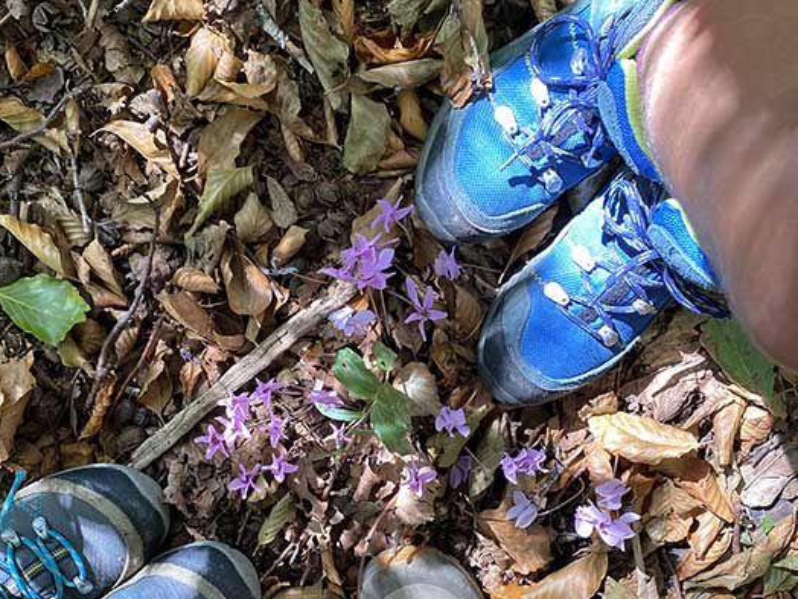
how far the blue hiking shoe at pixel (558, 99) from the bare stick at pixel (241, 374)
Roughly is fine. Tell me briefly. 29 cm
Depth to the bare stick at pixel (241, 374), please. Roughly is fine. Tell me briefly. 89 cm from the camera.
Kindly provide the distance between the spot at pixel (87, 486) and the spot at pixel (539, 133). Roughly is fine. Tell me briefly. Roughly 40 cm in a straight line.
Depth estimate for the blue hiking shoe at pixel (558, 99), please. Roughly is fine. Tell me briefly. 79 cm.
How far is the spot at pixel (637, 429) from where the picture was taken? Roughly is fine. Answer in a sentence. Its depth is about 87 cm.
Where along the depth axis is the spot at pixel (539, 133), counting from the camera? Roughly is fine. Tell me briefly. 80 cm or so.
